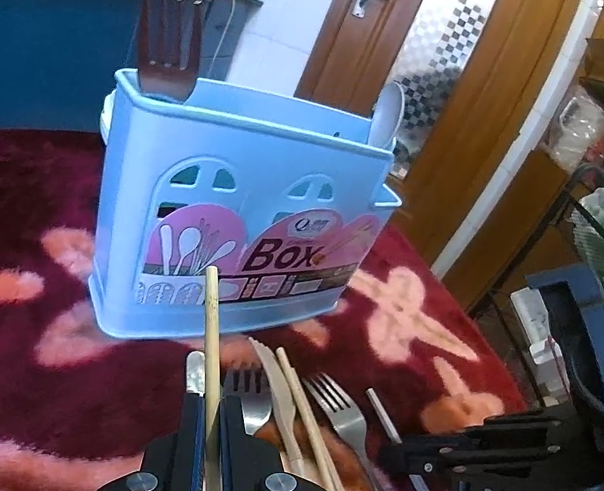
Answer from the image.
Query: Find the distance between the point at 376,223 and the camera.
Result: 26.5 cm
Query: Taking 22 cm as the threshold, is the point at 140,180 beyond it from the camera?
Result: no
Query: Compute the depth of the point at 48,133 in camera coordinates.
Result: 36.5 cm
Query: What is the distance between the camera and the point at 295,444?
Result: 18.5 cm
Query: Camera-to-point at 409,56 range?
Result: 138.7 cm
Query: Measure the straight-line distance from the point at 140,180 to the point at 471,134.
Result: 158.1 cm
